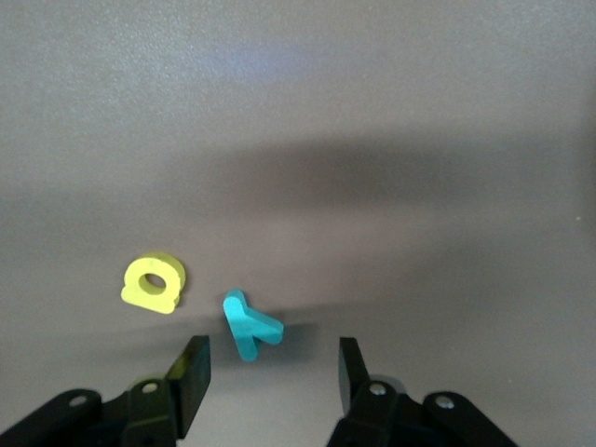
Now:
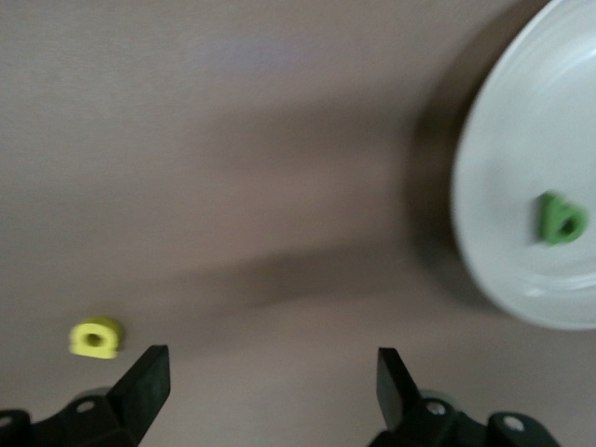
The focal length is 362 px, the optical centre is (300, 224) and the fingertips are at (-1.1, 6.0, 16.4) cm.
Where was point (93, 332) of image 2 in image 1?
[153, 272]
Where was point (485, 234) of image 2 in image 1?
out of view
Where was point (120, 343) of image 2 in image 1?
[181, 294]
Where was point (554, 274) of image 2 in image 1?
out of view
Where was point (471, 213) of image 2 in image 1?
out of view
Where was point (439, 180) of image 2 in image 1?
out of view
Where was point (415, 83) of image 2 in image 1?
out of view
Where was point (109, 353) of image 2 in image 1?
[169, 306]
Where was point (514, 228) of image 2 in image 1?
out of view
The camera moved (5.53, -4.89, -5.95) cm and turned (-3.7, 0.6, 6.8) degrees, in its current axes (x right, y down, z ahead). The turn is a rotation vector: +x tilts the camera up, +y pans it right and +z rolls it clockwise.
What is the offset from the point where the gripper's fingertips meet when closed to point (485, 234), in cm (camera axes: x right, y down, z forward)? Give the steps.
Same point in image 1: out of view, so can't triangulate
Estimated depth ~ 20.8 cm
Right of the camera ~ 10.8 cm
Down from the camera ~ 0.5 cm
From the fingertips = (right, down, depth) - fingertips = (10.8, 0.5, 20.8) - (-1.1, 6.0, 16.4) = (11.9, -5.5, 4.4) cm
Between the fingers? no
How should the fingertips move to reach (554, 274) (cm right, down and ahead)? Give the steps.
Same point in image 1: out of view, so can't triangulate
Estimated depth ~ 22.6 cm
Right of the camera ~ 16.1 cm
Down from the camera ~ 3.1 cm
From the fingertips = (right, down, depth) - fingertips = (16.1, 3.1, 22.6) - (-1.1, 6.0, 16.4) = (17.2, -2.9, 6.2) cm
Between the fingers? no
